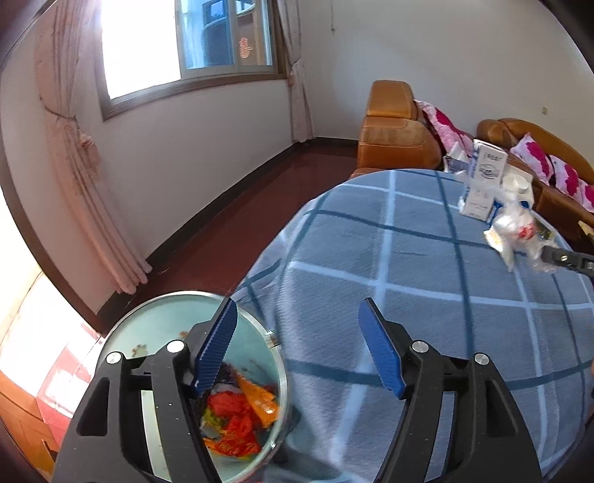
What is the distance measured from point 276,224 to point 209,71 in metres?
1.17

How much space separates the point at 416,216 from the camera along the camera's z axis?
31.8cm

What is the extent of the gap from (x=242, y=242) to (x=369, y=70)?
2.14 m

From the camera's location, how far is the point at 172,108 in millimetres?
960

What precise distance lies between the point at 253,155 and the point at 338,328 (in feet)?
6.08

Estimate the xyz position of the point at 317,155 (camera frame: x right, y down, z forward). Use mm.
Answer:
(216, -973, 2371)

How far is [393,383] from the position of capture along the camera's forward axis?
65 millimetres

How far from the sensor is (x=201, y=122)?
1.19 metres

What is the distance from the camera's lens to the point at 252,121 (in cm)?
164.3

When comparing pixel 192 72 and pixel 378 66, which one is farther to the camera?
pixel 378 66

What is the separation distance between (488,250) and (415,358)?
0.30 metres

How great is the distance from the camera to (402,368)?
0.07 meters

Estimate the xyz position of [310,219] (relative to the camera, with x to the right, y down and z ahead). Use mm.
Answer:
(18, -33, 311)

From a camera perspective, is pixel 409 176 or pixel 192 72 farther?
pixel 192 72

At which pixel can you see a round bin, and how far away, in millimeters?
(245, 420), 219 millimeters

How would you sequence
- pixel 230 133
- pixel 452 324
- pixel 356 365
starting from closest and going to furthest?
pixel 356 365
pixel 452 324
pixel 230 133

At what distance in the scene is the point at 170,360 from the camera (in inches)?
2.46

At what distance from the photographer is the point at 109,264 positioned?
2.391ft
